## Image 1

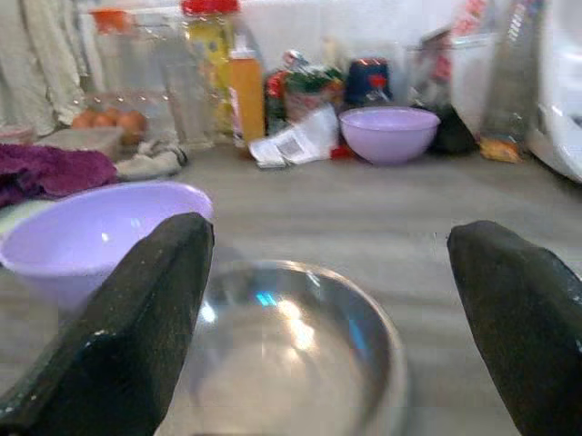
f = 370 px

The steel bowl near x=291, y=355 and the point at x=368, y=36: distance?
Approx. 578 millimetres.

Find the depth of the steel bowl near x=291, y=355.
Approx. 220 millimetres.

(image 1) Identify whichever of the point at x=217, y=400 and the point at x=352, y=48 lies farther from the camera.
The point at x=352, y=48.

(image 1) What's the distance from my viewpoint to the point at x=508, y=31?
Approx. 538 millimetres.

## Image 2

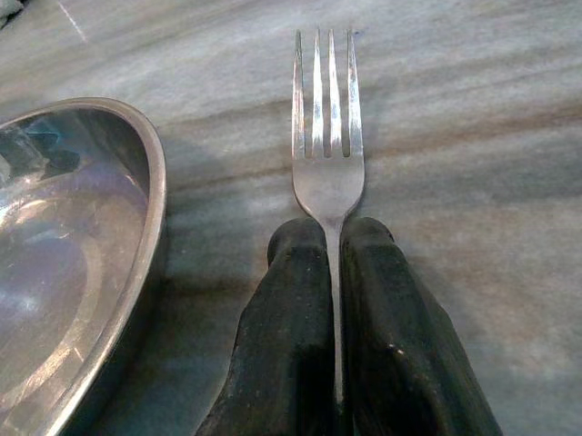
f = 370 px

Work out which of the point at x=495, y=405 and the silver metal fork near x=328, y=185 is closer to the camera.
The point at x=495, y=405.

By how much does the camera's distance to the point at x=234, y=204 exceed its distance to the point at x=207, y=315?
Approx. 20 millimetres.

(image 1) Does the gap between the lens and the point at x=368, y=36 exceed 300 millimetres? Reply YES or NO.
YES.

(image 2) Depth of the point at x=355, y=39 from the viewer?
Approx. 154 millimetres.

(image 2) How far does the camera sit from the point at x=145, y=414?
Approx. 90 millimetres.

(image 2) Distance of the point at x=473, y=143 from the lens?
Approx. 108 millimetres.

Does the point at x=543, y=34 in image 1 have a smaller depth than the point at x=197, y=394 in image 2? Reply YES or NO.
NO.

